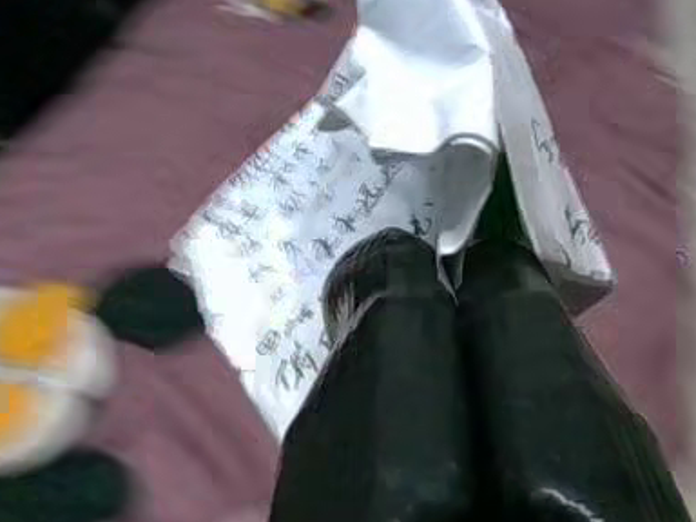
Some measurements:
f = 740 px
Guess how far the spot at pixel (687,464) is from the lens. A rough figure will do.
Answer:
18 inches
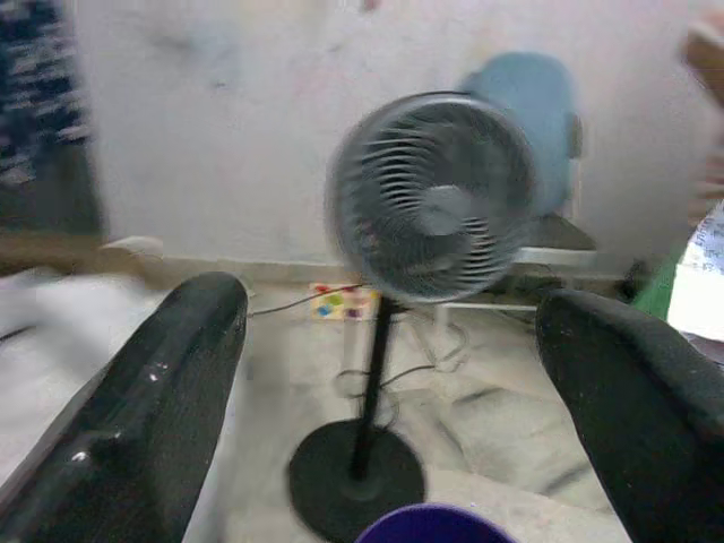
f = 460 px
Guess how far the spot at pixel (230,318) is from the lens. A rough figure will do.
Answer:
3 inches
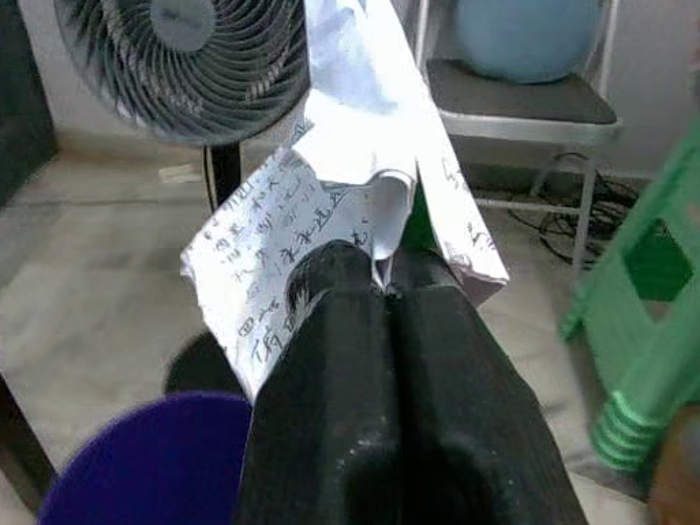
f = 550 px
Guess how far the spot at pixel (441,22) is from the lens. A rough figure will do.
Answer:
49 inches
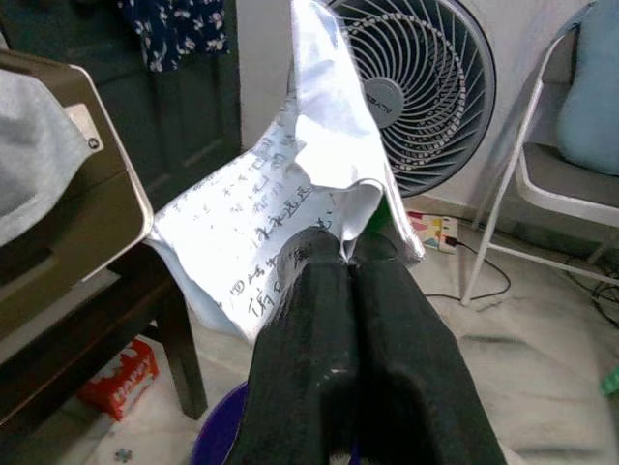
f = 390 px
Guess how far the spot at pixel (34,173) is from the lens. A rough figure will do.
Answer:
13 inches
